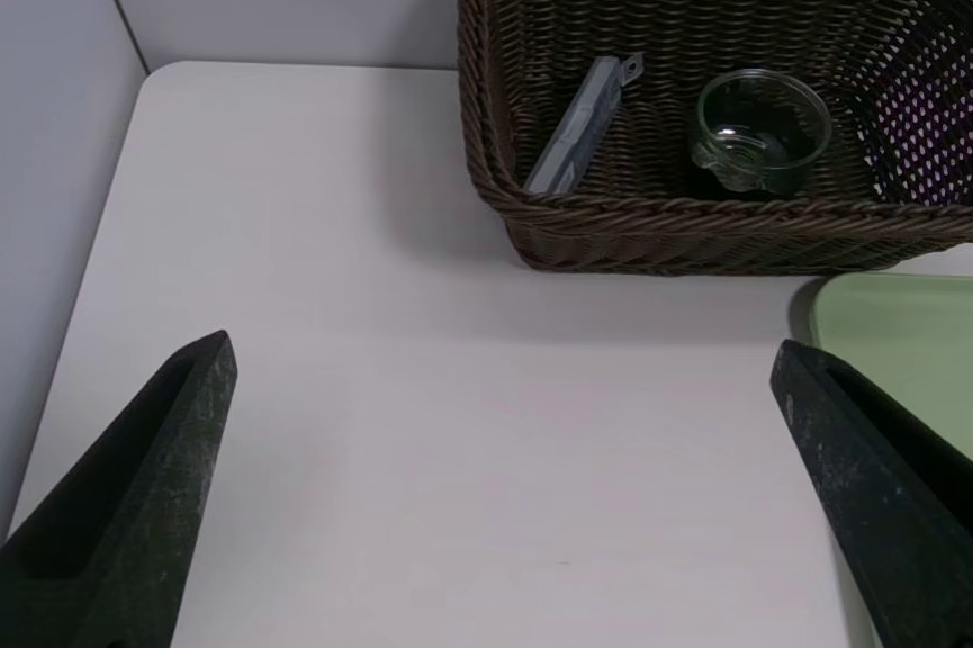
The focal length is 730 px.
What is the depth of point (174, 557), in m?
0.095
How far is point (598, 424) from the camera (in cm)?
39.5
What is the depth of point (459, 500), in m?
0.375
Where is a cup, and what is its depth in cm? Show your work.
Position in the image: (764, 119)
Edges: (694, 118), (825, 147)
Size in the image = sqrt((825 - 694)^2 + (147 - 118)^2) = 134 px
Actual size ≈ 7.6 cm
Depth = focal length * actual size / size in the image = 730 * 7.6 / 134 = 41.4 cm
